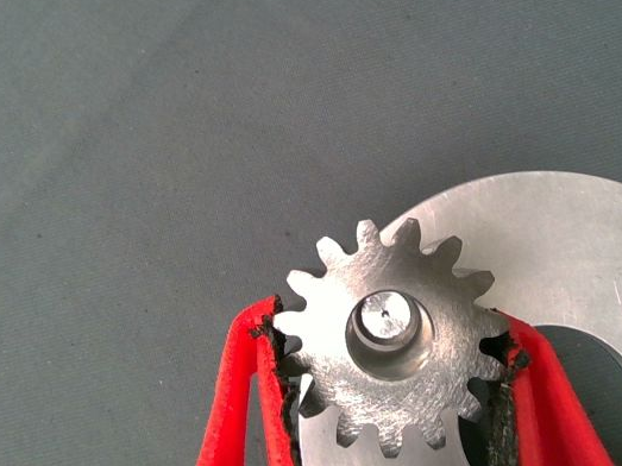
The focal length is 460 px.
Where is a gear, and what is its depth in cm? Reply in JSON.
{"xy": [390, 328], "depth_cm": 8.5}
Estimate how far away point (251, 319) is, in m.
0.085
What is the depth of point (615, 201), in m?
0.123
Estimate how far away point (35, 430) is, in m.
0.137
